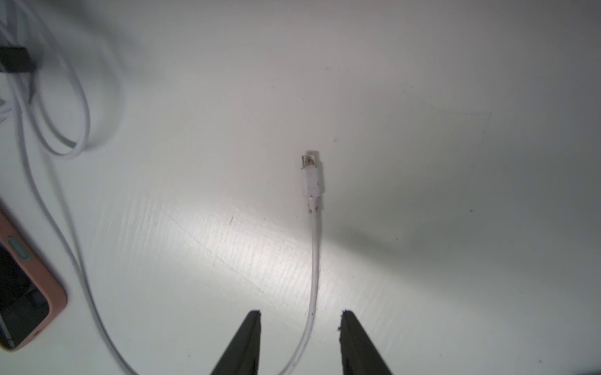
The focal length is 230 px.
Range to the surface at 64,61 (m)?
0.153 m.
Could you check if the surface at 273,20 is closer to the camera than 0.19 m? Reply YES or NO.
YES.
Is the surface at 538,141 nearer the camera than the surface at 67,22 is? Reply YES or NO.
YES.
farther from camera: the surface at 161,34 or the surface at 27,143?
The surface at 27,143.
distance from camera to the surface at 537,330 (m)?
0.131 m.
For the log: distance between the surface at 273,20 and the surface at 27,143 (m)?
0.194 m.
